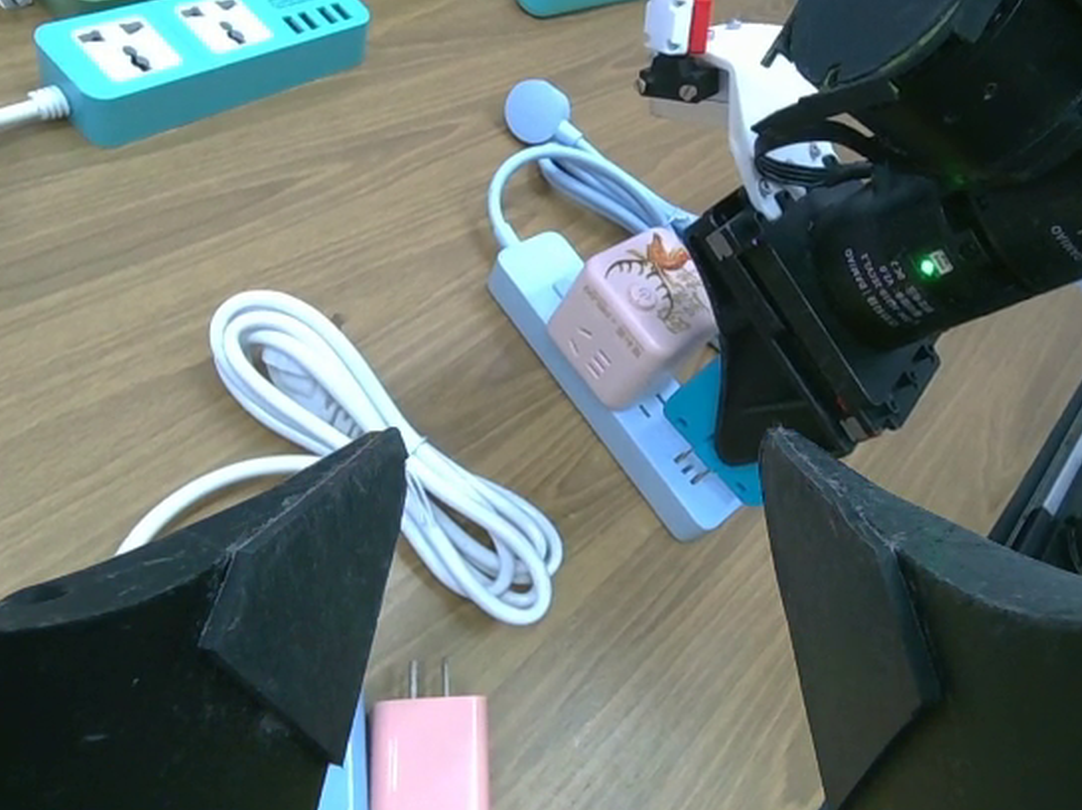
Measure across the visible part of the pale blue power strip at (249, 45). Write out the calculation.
Actual span ~ 15.5 cm
Endpoints: (61, 89), (367, 18)
Span in pixels = sqrt((367 - 61)**2 + (89 - 18)**2) = 314 px
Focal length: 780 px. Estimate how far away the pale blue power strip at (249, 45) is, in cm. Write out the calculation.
Distance = focal length * actual span / span in pixels = 780 * 15.5 / 314 = 38.5 cm
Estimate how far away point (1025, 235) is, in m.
0.207
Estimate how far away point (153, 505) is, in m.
0.297
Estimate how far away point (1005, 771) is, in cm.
6.4
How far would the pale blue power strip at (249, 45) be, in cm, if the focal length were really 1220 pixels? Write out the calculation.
Distance = focal length * actual span / span in pixels = 1220 * 15.5 / 314 = 60.2 cm
